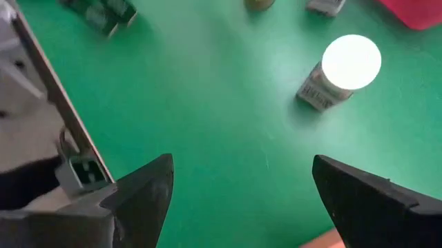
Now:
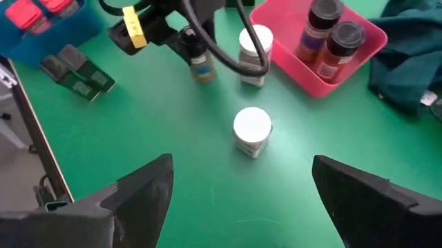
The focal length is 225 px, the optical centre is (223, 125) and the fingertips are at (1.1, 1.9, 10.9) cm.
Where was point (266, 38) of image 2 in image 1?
out of view
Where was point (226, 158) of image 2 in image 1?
[280, 110]
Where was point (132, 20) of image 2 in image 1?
out of view
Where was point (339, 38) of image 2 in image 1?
out of view
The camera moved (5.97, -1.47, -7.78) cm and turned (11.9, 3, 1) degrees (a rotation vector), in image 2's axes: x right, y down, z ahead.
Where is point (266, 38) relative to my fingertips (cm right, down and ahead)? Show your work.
Match in image 1: out of view, so can't triangulate
Estimated depth ~ 30.8 cm
Right of the camera = (x - centre x) * depth / focal length = (266 - 223) * 30.8 / 225 = 5.9 cm
Down from the camera = (y - centre y) * depth / focal length = (38 - 125) * 30.8 / 225 = -11.9 cm
From the fingertips = (right, down, depth) - fingertips = (5.9, -11.9, 30.8) - (1.1, 1.9, 10.9) = (4.8, -13.8, 19.9) cm
Between the fingers? no
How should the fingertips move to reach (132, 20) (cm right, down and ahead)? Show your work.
Match in image 1: out of view, so can't triangulate
Estimated depth ~ 24.6 cm
Right of the camera = (x - centre x) * depth / focal length = (132 - 223) * 24.6 / 225 = -9.9 cm
Down from the camera = (y - centre y) * depth / focal length = (20 - 125) * 24.6 / 225 = -11.5 cm
From the fingertips = (right, down, depth) - fingertips = (-9.9, -11.5, 24.6) - (1.1, 1.9, 10.9) = (-11.0, -13.4, 13.7) cm
Between the fingers? no
